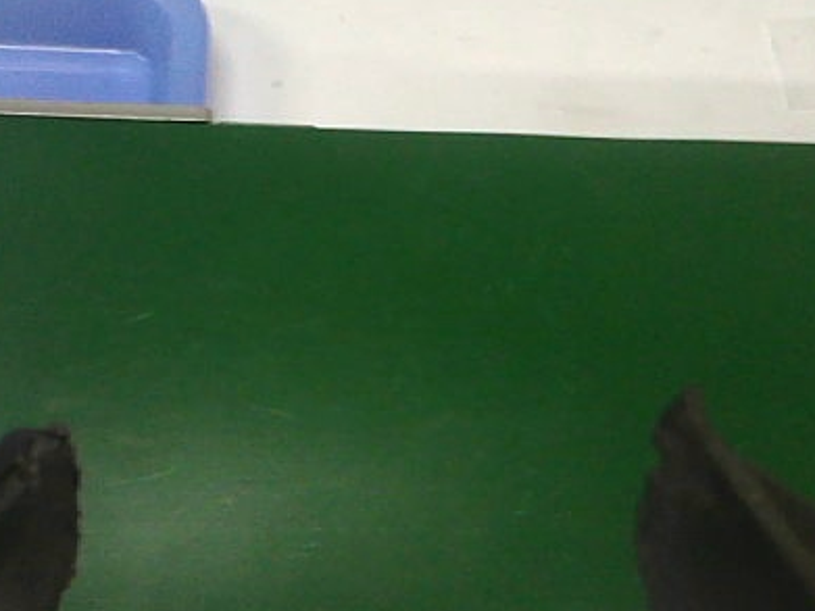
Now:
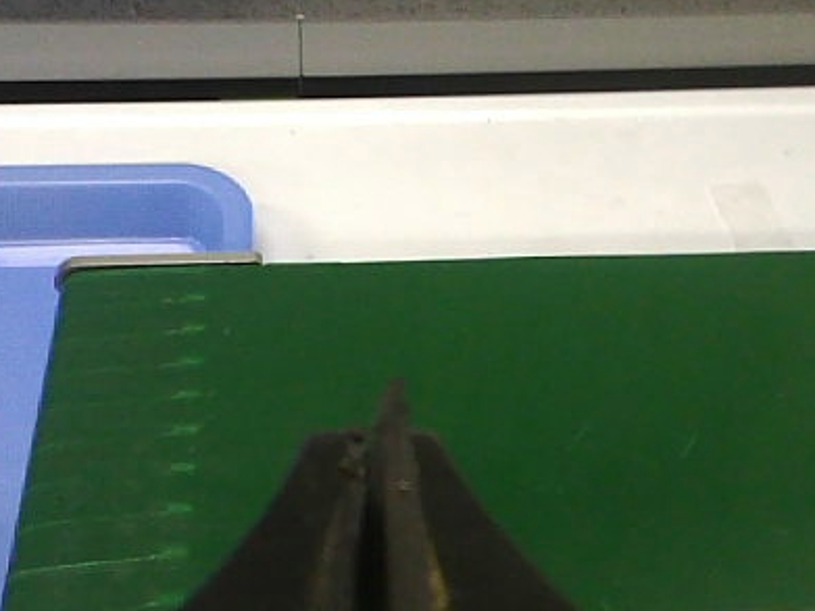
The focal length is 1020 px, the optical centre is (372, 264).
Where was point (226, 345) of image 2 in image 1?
[163, 228]
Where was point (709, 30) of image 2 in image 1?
out of view
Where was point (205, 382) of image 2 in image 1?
[135, 277]
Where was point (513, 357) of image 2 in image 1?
[514, 265]
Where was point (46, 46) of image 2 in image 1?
out of view
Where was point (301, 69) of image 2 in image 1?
out of view
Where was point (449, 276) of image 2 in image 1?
[444, 151]
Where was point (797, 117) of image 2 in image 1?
out of view
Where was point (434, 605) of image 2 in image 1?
on the gripper
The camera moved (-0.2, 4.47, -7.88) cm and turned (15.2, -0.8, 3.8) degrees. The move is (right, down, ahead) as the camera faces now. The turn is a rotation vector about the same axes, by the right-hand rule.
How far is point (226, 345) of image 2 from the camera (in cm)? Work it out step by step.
Same point in image 1: (163, 228)
Lens distortion: small
Without the rotation = (163, 228) rotated by (-15.2, 0.8, -3.8) degrees = (179, 516)
Parallax in y = 516 - 345 = 171 px
Pixels from centre = 516 - 264 = 252 px
Depth = (focal length × move down - pixels from centre × move ahead) / parallax = (1020 × 4.47 - 252 × (-7.88)) / 171 = (4559.4 - (-1985.76)) / 171 = 6545.16 / 171 = 38.3 cm
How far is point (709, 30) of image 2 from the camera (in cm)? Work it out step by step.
Same point in image 1: out of view, so can't triangulate
Estimated depth ≈ 56.9 cm
